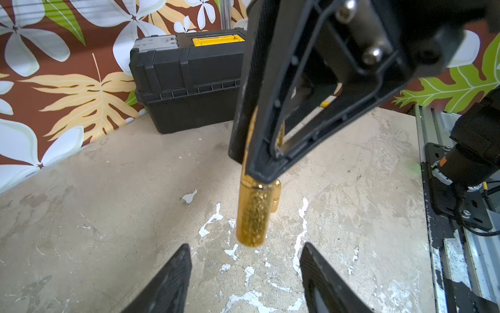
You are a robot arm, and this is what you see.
On the wrist cam picture, the gold lipstick near 253,216 is away from where the fingers aim, vertically, by 2.0 centimeters up.
From the viewpoint of this photo, the gold lipstick near 253,216 is 9.0 centimeters away.
